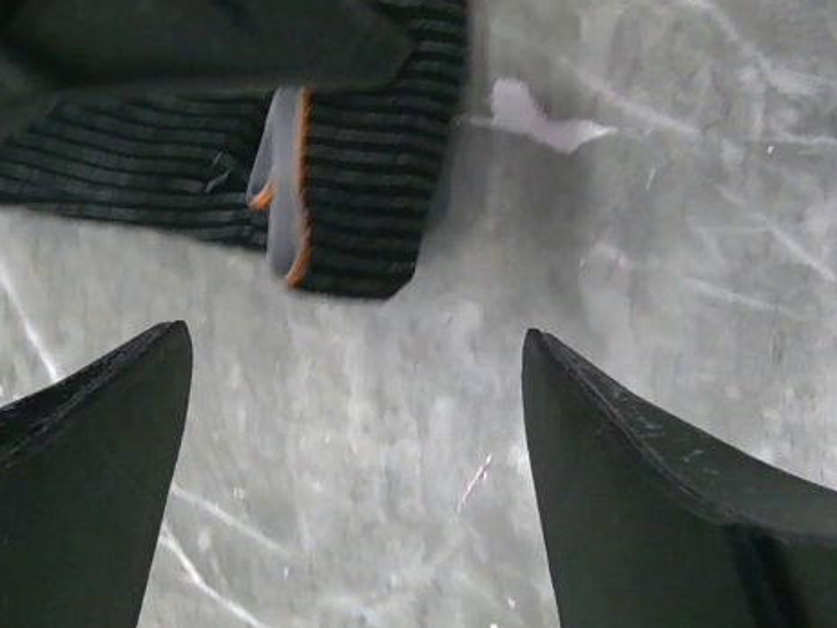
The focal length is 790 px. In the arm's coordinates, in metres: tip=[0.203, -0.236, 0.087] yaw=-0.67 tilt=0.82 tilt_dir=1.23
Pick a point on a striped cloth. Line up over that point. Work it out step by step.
Striped cloth: at (142, 161)
Going straight down, the gripper lands at: (456, 284)
Error right in the picture ≈ -0.093 m
Error up in the picture ≈ 0.034 m
Picture right, in the arm's axes = (cos(yaw), sin(yaw)) = (cos(-0.67), sin(-0.67)) = (0.784, -0.621)
Picture up, in the arm's axes = (-sin(yaw), cos(yaw)) = (0.621, 0.784)
Move = error right * picture right + error up * picture up = -0.093 * (0.784, -0.621) + 0.034 * (0.621, 0.784) = (-0.052, 0.084) m
New position = tip + move = (0.203, -0.236) + (-0.052, 0.084) = (0.151, -0.152) m
Distance to move = sqrt((-0.052)^2 + 0.084^2) = 0.099 m
Lined up already (within 0.02 m)? 0.099 >= 0.02, so no
